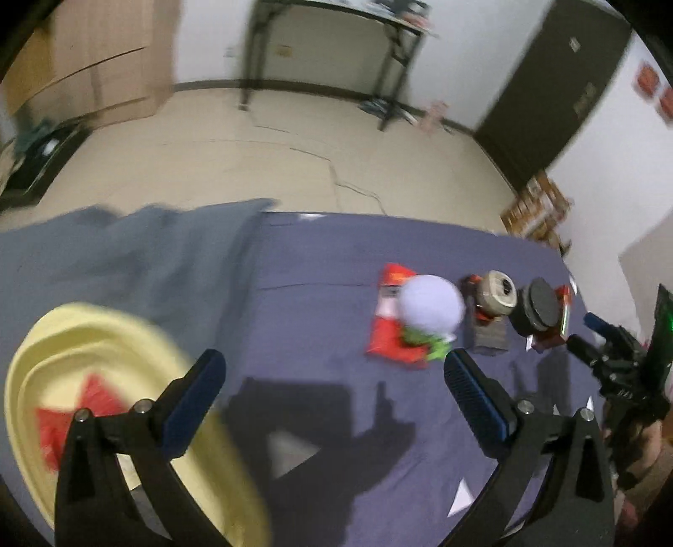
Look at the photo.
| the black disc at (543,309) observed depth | 219 mm. |
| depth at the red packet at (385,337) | 214 mm. |
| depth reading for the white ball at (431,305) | 182 mm. |
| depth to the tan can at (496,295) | 212 mm. |
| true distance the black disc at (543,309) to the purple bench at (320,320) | 254 mm. |
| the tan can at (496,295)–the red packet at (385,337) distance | 119 mm. |
